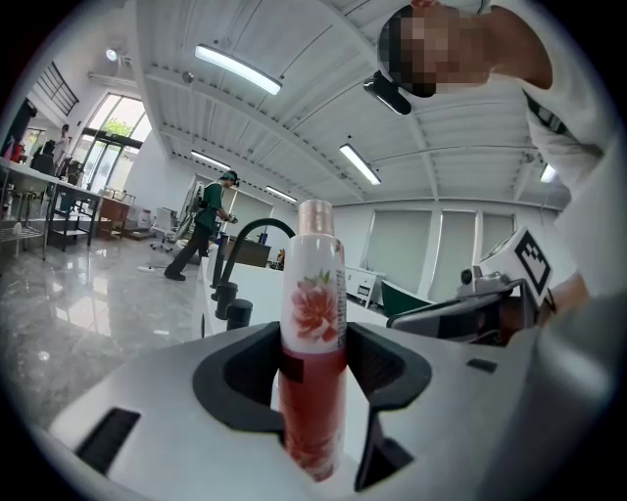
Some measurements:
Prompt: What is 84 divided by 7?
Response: 12

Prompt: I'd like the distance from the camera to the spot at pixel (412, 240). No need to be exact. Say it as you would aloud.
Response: Three hundred forty centimetres.

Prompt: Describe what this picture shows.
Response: A gripper with black jaws holds a pink and white bottle with a flower design in a bright workshop-like room, with one person leaning in at the upper right and another in green walking in the background.

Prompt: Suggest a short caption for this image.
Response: Gripper holding a floral bottle

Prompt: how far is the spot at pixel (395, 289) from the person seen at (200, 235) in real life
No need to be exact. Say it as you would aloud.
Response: Three hundred forty-seven centimetres.

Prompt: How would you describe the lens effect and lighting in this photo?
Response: It has a curved fisheye view with dark corners, and the room is brightly lit by ceiling lights and windows.

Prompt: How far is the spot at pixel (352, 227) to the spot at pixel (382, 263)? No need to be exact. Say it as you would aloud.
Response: One hundred fifty-four centimetres.

